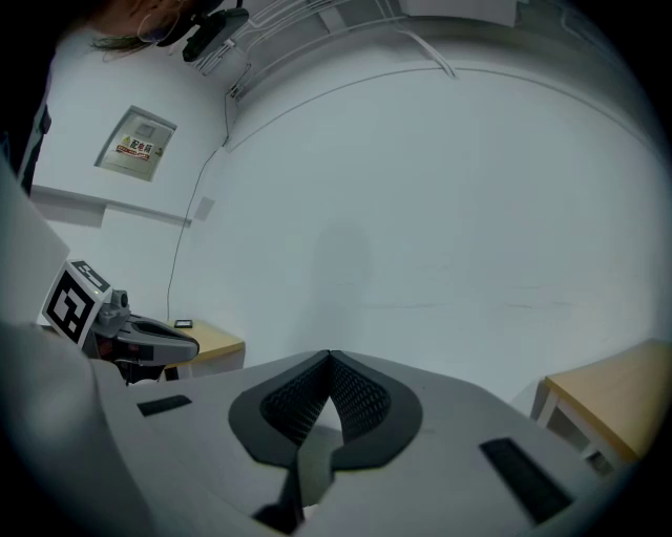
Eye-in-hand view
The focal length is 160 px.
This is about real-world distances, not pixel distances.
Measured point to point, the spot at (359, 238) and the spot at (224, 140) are one hundred sixty centimetres apart.
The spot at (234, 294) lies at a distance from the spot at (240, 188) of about sixty-three centimetres.
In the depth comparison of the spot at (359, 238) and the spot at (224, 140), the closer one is the spot at (359, 238).
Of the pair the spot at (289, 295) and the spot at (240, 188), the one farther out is the spot at (240, 188).
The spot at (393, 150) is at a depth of forty-six centimetres.
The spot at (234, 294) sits seventy-seven centimetres from the camera.
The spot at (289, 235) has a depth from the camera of sixty-three centimetres.
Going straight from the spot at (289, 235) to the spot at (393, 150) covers fifty-one centimetres.
